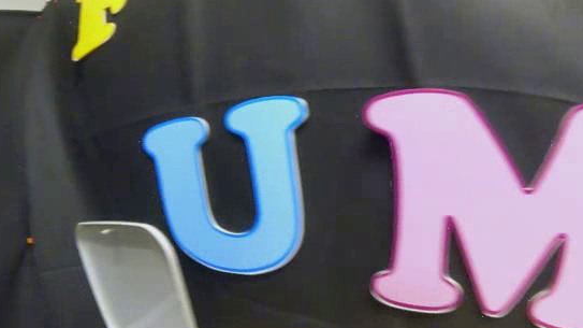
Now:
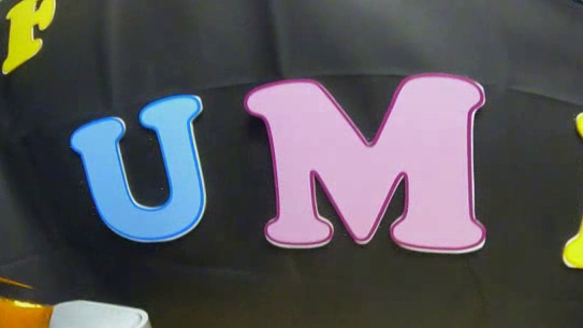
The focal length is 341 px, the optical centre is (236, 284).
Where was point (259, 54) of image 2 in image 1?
[383, 51]
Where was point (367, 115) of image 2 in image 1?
[526, 149]
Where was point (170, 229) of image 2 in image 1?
[254, 262]
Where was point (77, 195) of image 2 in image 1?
[148, 206]
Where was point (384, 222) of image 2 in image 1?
[527, 294]
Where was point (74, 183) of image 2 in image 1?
[145, 192]
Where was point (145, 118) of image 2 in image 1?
[233, 121]
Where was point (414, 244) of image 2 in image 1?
[553, 325]
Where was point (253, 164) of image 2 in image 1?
[368, 193]
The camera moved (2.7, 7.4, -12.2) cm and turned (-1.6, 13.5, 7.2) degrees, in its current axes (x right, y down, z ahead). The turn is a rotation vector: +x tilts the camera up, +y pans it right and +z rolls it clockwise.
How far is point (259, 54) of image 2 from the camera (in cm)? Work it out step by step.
Match in image 1: (383, 51)
Lens distortion: too large to triangulate
Depth ≈ 42.1 cm
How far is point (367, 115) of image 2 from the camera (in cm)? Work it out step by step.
Match in image 1: (526, 149)
Lens distortion: too large to triangulate
Depth ≈ 40.9 cm
